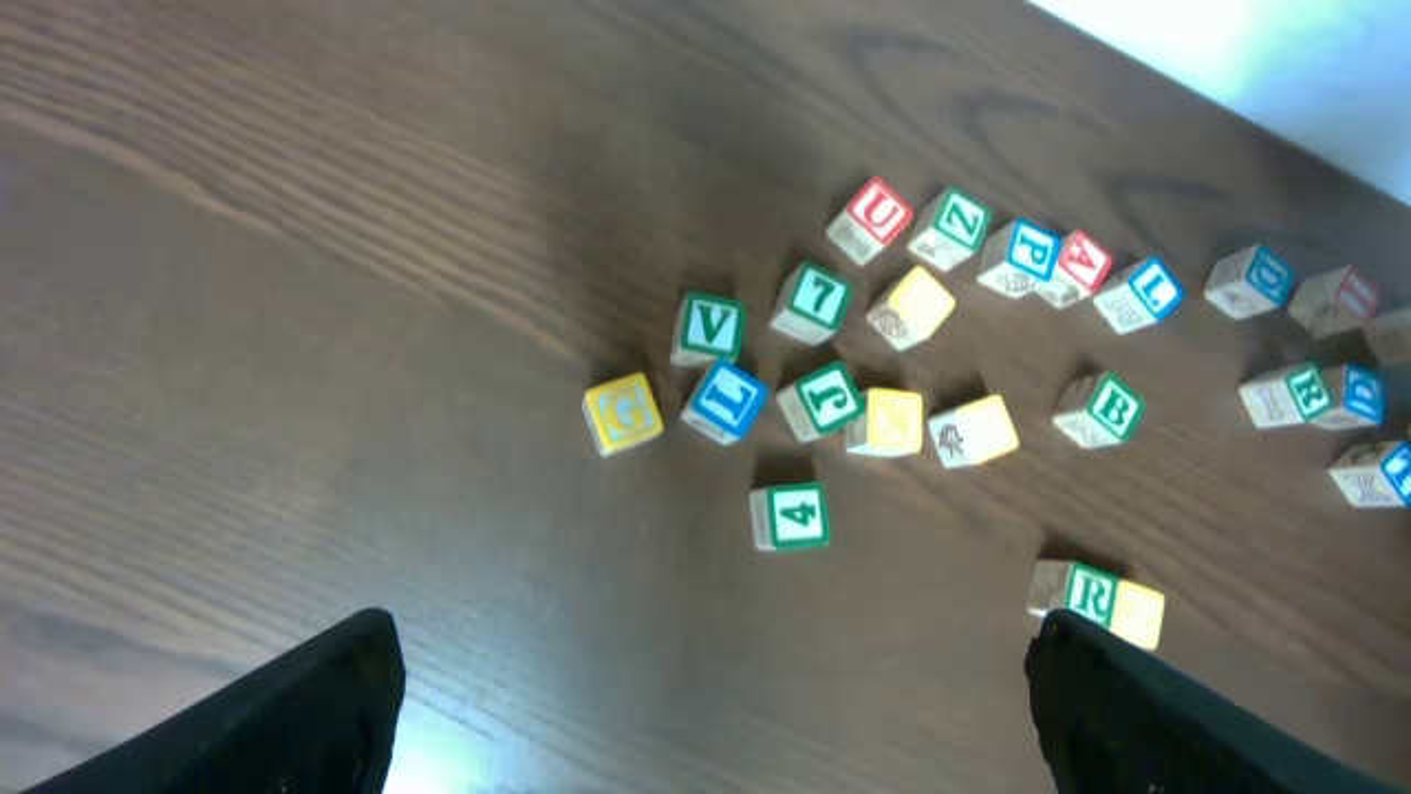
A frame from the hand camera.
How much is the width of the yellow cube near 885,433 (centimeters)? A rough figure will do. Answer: 4 centimeters
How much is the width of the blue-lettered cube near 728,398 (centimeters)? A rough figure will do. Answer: 3 centimeters
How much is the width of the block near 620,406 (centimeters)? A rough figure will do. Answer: 3 centimeters
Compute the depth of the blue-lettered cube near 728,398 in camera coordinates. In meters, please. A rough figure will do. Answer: 0.35 meters
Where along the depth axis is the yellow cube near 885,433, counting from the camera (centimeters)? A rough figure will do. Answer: 37 centimeters
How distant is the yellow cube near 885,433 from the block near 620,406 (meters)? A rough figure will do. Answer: 0.13 meters
